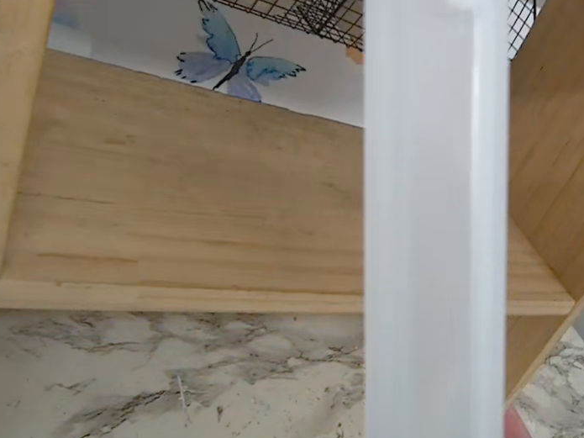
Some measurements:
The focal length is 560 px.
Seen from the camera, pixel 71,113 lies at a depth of 36.2 centimetres.
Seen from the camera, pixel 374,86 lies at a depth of 5.7 centimetres.
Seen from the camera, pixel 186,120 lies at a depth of 40.3 centimetres.
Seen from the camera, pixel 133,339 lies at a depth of 54.1 centimetres.
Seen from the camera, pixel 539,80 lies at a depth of 46.7 centimetres.
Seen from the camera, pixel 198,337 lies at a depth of 56.8 centimetres.
